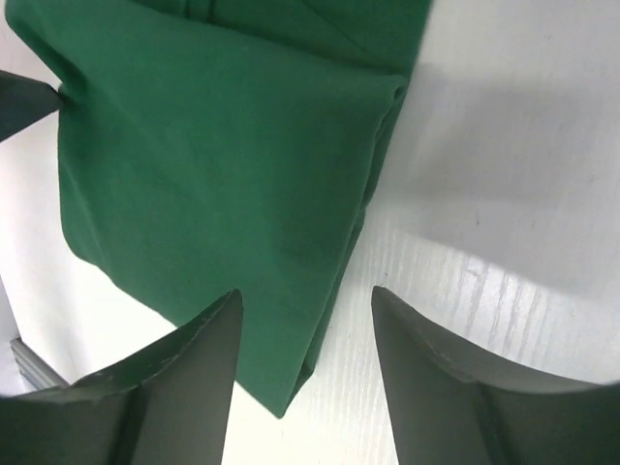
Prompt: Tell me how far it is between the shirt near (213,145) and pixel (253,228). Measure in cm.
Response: Approximately 4.5cm

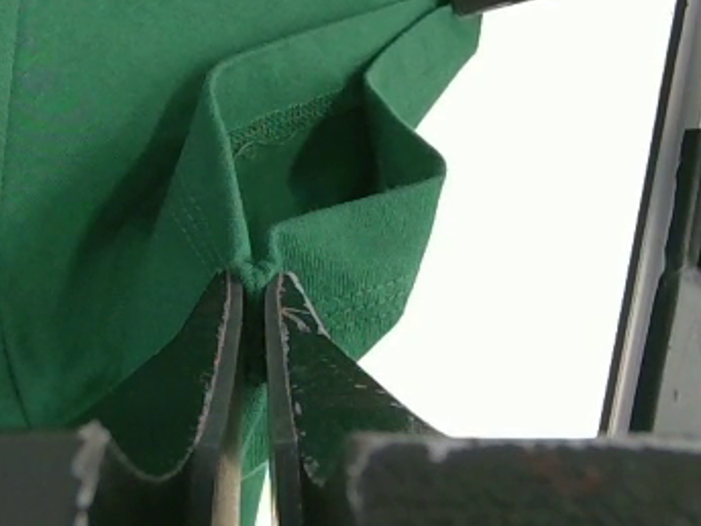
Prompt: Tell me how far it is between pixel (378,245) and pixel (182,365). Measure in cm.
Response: Approximately 8.9cm

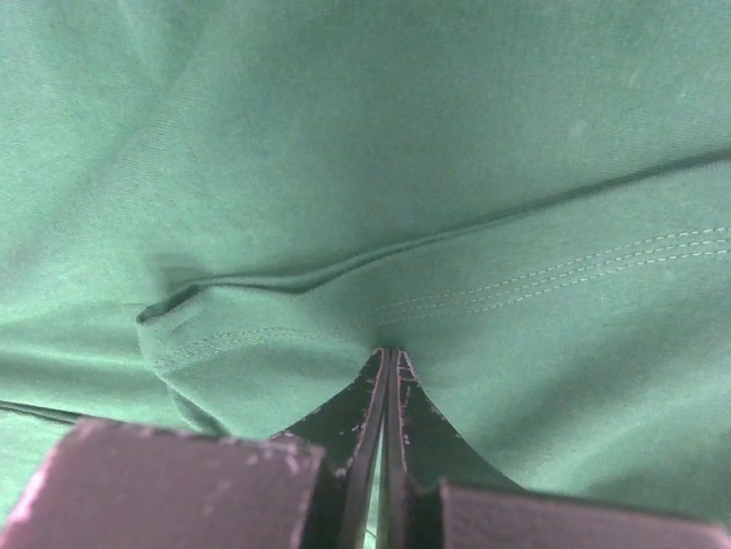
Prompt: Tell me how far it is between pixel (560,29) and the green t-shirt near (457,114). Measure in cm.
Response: Approximately 3.0cm

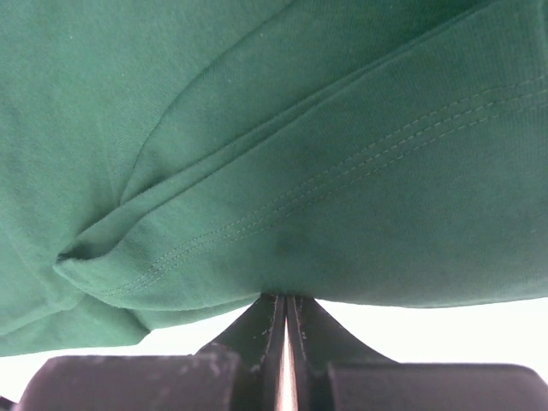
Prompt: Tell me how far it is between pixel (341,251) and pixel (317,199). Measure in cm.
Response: Approximately 1.9cm

